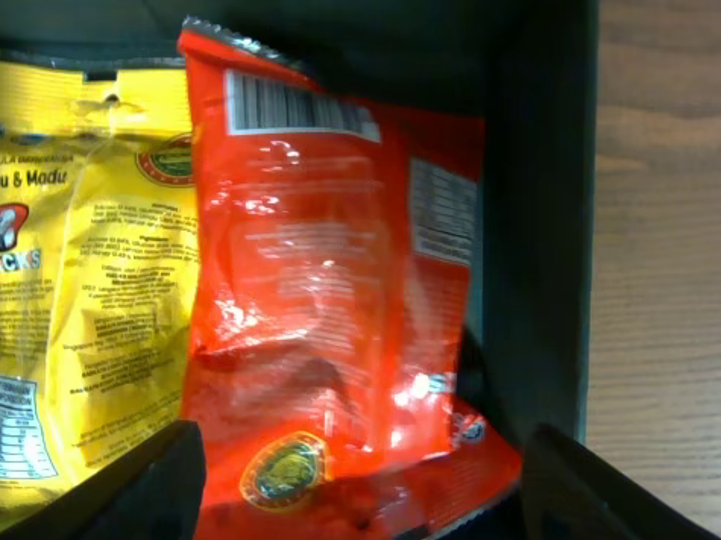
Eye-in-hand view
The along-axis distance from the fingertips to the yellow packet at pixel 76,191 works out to 7.6 cm.
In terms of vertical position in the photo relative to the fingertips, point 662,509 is further down.
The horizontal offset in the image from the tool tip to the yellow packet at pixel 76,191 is 8.6 cm to the left.
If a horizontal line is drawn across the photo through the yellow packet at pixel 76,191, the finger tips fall below it.
